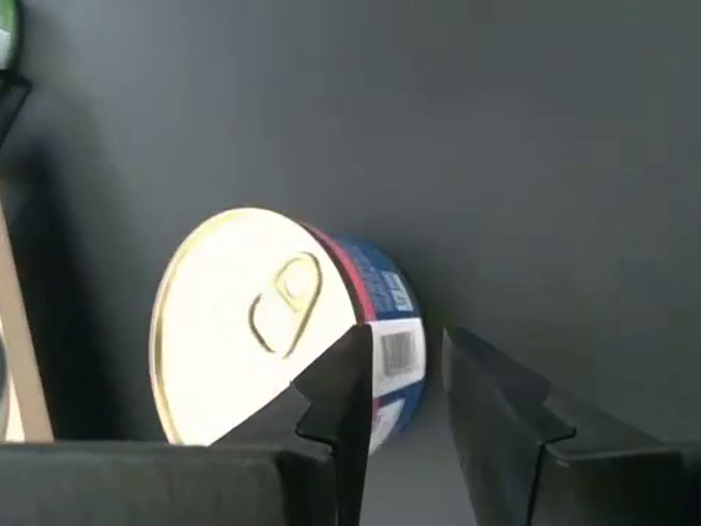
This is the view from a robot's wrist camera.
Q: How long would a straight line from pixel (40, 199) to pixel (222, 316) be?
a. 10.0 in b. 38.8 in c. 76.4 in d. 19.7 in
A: a
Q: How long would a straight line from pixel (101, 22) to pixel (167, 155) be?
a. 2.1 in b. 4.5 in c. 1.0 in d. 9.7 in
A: b
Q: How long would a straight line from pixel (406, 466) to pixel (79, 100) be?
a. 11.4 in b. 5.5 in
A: a
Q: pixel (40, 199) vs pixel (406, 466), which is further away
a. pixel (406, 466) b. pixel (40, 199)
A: b
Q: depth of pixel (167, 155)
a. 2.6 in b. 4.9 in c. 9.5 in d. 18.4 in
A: c
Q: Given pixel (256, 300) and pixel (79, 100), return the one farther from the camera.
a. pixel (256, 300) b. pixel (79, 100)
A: b
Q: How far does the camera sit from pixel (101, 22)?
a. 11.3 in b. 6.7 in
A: a
